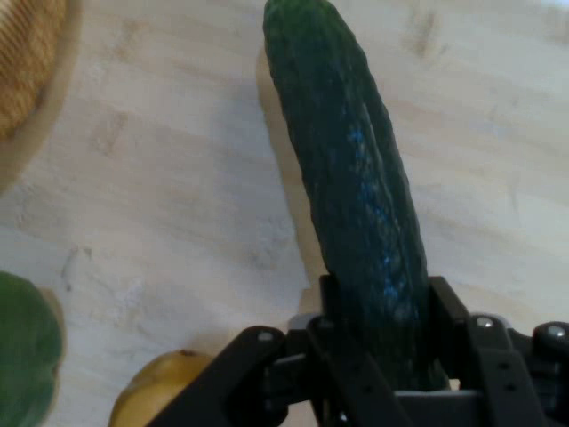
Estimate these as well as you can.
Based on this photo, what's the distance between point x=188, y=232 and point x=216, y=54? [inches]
Around 3.7 in.
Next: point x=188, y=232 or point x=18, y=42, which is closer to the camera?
It's point x=18, y=42.
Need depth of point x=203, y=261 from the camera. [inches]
Point x=203, y=261 sits about 10.1 in away.
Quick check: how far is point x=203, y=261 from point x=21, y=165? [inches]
The distance is about 4.3 in.
